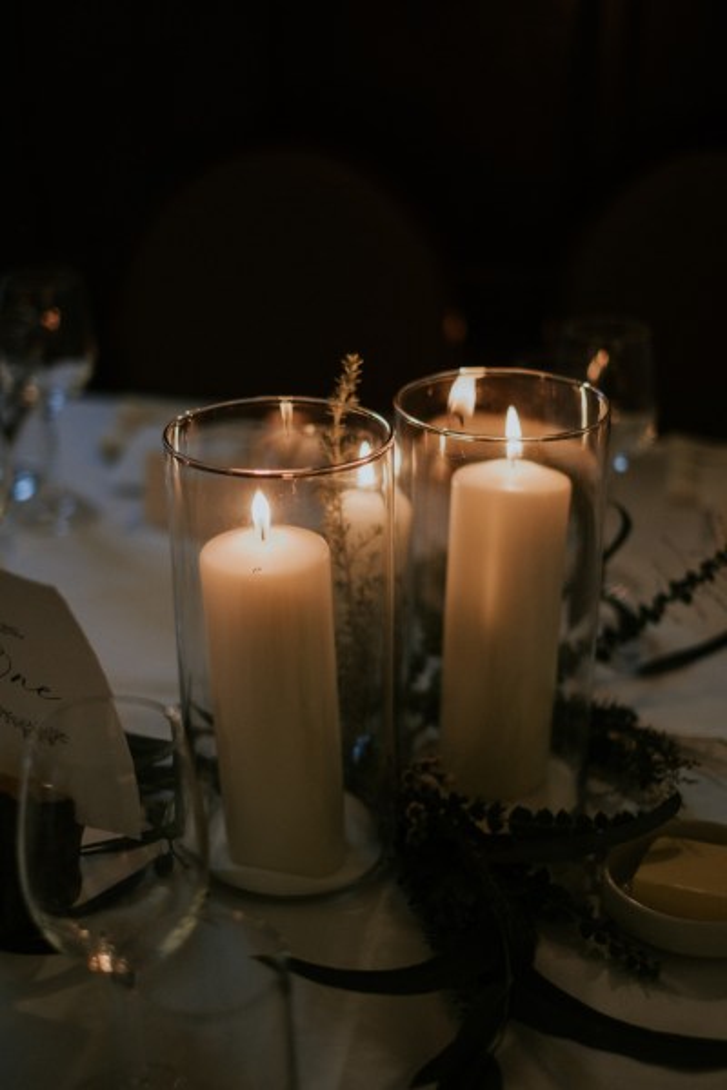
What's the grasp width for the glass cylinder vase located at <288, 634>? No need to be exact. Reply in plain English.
Somewhere near 0.11 m.
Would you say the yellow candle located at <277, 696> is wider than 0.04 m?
Yes
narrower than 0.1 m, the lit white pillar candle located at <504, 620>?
Yes
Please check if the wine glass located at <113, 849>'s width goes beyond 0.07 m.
Yes
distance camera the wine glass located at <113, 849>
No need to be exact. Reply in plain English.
About 0.96 m from the camera.
